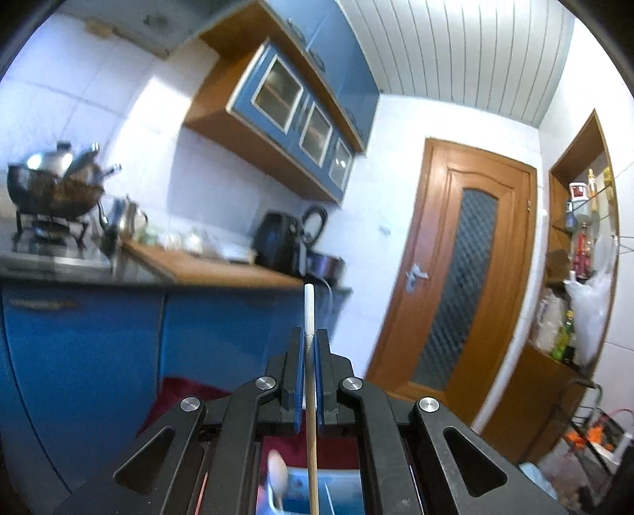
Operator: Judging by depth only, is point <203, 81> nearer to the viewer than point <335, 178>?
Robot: yes
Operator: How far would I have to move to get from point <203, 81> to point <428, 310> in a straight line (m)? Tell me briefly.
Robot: Just about 1.69 m.
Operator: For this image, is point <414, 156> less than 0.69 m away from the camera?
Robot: no
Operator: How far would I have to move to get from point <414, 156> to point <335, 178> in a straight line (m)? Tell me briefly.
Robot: roughly 0.58 m
